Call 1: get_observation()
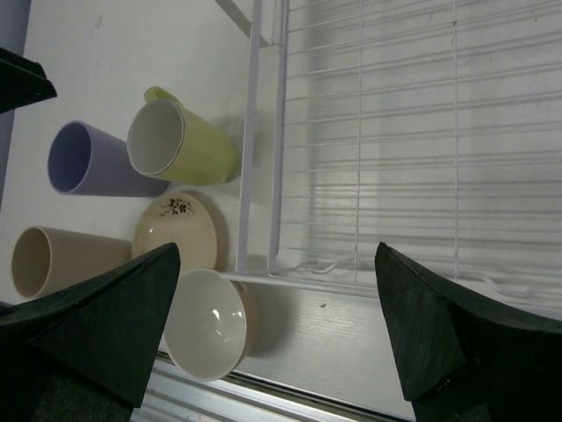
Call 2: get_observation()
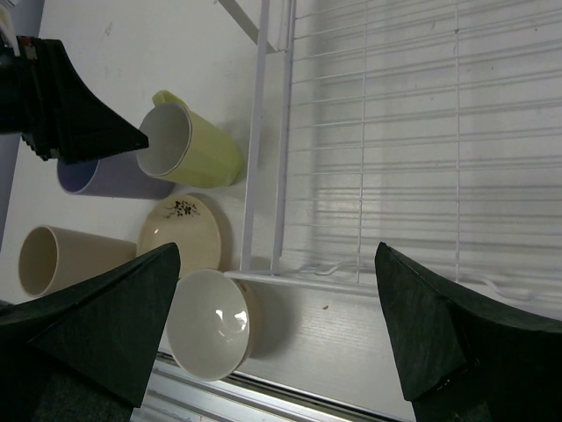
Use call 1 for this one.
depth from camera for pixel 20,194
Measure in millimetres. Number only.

673

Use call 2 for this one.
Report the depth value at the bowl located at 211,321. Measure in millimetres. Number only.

435

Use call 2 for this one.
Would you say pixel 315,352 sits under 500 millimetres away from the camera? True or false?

true

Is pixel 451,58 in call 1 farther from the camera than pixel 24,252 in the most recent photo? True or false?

false

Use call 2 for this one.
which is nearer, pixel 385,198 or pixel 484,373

pixel 484,373

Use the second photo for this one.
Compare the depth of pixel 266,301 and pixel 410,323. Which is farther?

pixel 266,301

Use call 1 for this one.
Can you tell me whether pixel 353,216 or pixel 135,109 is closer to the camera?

pixel 353,216

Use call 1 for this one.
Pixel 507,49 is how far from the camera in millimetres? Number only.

319

